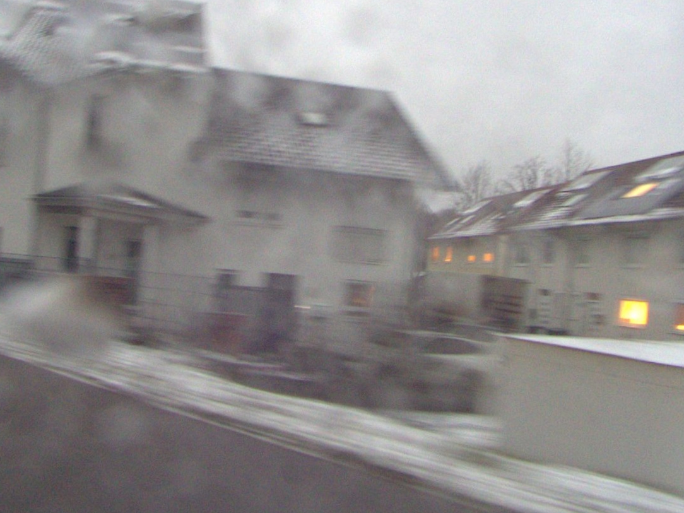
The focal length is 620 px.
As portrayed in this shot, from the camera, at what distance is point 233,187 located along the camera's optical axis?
18.7 metres

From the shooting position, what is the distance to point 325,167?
18926mm

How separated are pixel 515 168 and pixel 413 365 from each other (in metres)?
64.7

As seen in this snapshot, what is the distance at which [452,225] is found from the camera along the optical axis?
5658cm

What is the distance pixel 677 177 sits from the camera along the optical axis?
1216 inches

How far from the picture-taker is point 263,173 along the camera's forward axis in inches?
746

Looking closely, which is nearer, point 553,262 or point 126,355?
point 126,355

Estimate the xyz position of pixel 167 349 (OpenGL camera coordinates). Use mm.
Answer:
(-2304, -1180, -7985)

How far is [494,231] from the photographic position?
46.8m

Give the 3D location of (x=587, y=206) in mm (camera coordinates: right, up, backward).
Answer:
(13023, 2560, -35007)

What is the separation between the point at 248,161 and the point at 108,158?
13.4 feet

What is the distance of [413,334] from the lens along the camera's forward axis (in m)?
6.86

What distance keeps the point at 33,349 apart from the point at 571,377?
693 centimetres

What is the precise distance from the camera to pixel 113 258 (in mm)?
17618

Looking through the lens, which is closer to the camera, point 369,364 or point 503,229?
point 369,364

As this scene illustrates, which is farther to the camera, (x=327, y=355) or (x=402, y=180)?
(x=402, y=180)

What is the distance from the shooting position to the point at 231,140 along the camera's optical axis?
18872 millimetres

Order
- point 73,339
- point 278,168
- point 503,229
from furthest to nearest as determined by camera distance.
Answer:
point 503,229 → point 278,168 → point 73,339

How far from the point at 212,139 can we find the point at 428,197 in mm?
6792

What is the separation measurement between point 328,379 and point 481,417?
8.89 m

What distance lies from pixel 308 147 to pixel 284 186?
1.49 m

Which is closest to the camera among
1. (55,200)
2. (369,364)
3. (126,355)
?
(369,364)

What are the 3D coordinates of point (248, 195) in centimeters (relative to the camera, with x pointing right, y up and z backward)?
(-289, 179, -1889)
